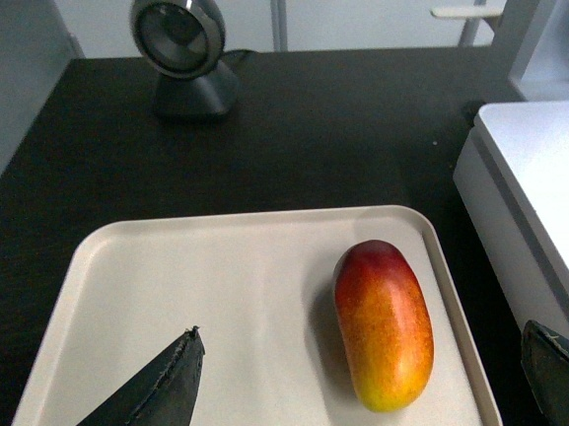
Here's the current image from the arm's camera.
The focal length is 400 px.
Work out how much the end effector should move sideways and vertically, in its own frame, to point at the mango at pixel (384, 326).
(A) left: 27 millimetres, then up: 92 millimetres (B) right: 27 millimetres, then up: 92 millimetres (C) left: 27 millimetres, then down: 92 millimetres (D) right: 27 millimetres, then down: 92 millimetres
D
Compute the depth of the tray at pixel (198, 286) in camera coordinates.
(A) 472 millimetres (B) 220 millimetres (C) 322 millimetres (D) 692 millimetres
C
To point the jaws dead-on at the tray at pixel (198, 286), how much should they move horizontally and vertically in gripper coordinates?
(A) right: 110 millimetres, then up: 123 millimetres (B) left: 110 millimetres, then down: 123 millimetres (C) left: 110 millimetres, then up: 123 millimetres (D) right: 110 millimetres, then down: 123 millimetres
B
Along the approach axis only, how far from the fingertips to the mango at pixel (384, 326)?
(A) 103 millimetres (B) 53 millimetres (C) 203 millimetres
A
